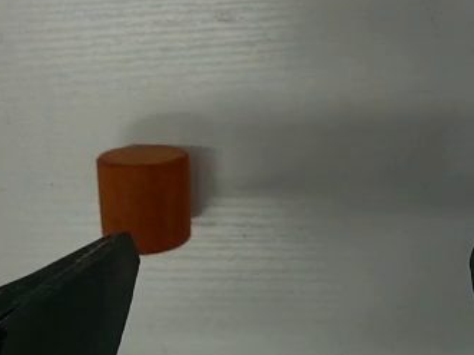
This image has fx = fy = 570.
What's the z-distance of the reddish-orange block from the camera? 6.7 inches
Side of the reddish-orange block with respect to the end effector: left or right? left
